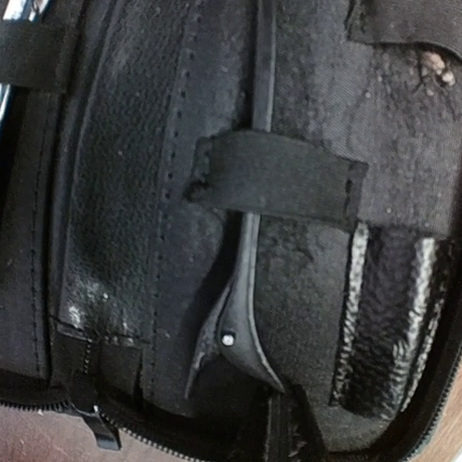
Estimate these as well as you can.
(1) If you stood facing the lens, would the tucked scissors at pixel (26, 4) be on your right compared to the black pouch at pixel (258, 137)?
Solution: yes
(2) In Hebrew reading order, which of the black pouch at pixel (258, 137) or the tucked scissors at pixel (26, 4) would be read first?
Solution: the black pouch
